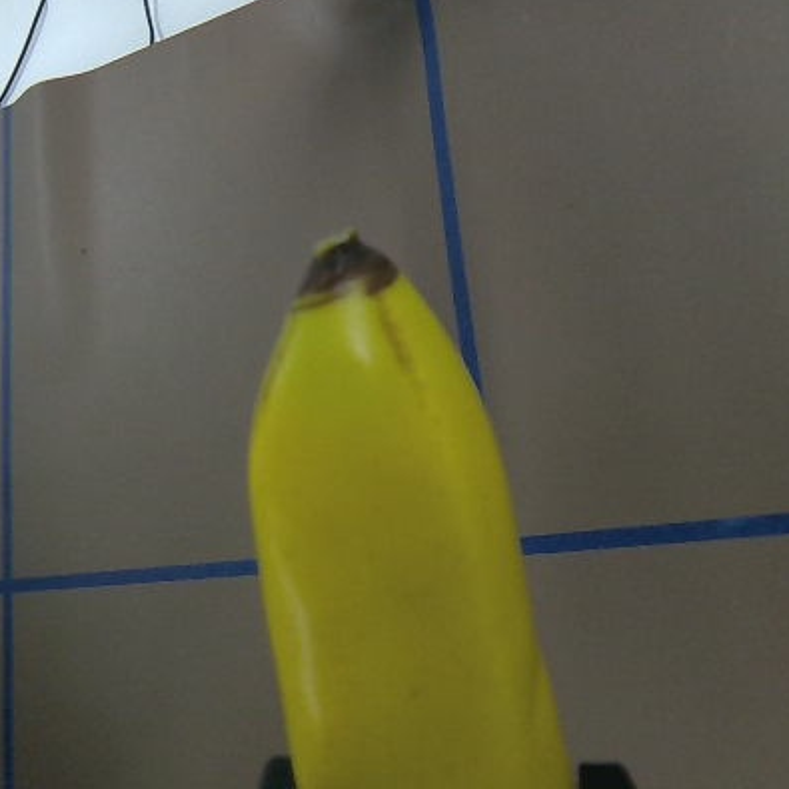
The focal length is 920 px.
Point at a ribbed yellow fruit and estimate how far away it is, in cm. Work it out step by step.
Location: (412, 674)
Endpoints: (258, 556), (510, 499)
Size in the image = √((510 − 258)² + (556 − 499)²) = 258 px
Real size ≈ 3.5 cm
Distance from the camera = focal length × real size ÷ size in the image = 920 × 3.5 ÷ 258 = 12.5 cm
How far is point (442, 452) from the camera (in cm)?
11.9
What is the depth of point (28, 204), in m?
0.761
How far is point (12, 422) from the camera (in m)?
0.727
